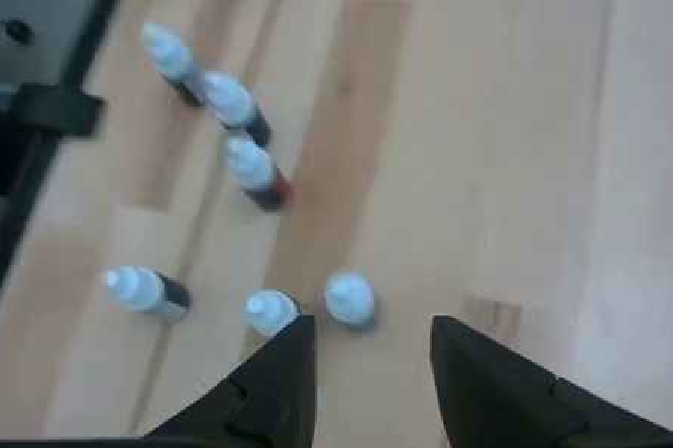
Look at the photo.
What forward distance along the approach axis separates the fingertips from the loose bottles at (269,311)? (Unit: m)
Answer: 0.063 meters
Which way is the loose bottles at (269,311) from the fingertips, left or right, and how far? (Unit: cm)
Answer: left by 3.2 centimeters
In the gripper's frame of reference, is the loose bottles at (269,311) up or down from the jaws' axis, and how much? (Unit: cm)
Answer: down by 2.8 centimeters
